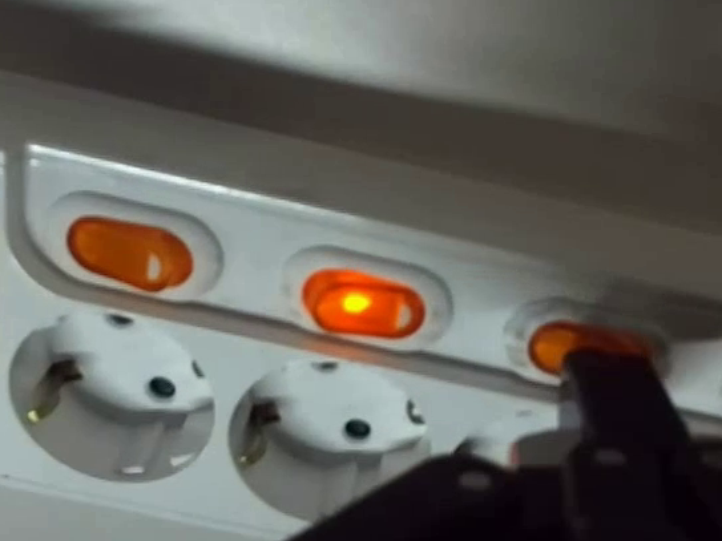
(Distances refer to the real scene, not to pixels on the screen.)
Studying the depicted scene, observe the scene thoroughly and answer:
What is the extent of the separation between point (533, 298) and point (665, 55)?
5.5cm

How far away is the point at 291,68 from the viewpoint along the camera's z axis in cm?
19.5

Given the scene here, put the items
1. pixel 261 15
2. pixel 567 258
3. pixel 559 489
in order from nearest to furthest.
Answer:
pixel 559 489 < pixel 567 258 < pixel 261 15

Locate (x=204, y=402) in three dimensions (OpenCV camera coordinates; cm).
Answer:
(-3.2, 2.7, 20.4)

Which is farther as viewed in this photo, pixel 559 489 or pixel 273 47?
pixel 273 47

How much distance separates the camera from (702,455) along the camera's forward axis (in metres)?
0.125

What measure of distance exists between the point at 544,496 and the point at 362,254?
0.061m

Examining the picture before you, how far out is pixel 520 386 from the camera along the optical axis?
181 millimetres

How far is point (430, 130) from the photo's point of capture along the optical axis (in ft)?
0.647

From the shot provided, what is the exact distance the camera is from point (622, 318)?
17.1cm

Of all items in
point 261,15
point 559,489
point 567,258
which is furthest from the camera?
point 261,15

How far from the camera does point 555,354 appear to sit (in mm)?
176

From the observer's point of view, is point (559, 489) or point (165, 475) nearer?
point (559, 489)

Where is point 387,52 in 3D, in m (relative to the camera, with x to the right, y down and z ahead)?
(0.005, -0.042, 0.191)

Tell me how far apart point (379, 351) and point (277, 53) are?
0.204ft

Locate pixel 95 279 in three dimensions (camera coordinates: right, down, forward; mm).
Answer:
(-47, 2, 180)

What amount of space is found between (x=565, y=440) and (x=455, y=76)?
0.074 metres

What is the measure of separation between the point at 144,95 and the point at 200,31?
1.8 centimetres

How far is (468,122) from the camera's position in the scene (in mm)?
196

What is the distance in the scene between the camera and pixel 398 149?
0.200m

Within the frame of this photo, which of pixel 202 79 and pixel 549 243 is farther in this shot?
pixel 202 79

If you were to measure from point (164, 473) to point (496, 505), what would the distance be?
0.101 metres

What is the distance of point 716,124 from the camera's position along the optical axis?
0.190 m
